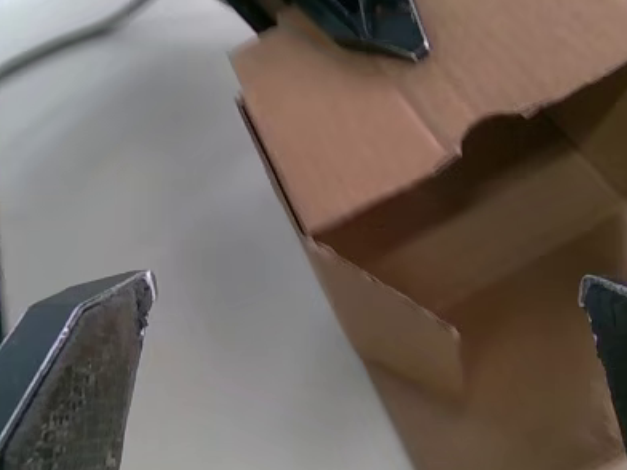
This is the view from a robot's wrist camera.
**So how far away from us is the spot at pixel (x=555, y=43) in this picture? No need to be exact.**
164mm

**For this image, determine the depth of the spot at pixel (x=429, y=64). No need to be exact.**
176mm

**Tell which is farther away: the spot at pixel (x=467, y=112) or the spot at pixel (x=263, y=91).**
the spot at pixel (x=263, y=91)

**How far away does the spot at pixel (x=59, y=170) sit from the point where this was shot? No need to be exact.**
308mm

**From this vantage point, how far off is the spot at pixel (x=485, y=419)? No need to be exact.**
180mm

